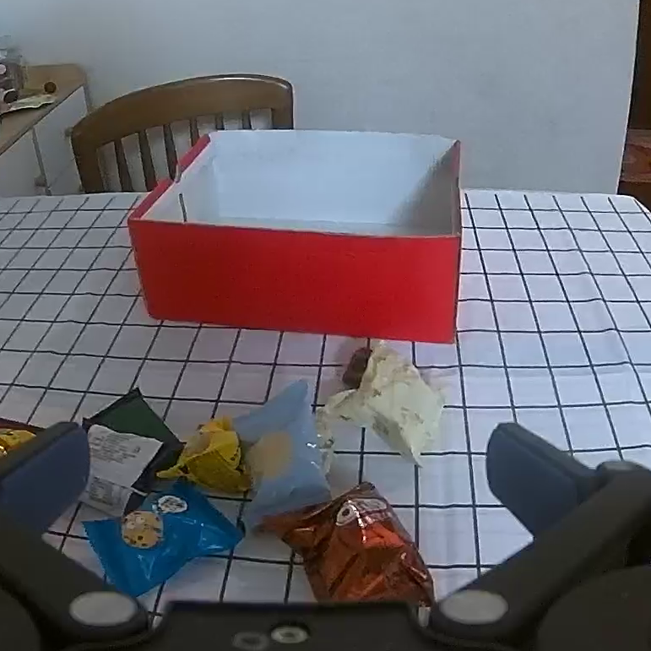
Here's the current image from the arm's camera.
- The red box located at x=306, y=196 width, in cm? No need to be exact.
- 27 cm
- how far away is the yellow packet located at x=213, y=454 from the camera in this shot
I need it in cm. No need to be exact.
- 39 cm
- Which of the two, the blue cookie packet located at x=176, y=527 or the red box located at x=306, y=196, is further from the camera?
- the red box
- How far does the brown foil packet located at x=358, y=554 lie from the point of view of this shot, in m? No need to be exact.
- 0.31 m
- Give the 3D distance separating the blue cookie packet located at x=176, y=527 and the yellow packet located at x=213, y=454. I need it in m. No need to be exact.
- 0.06 m
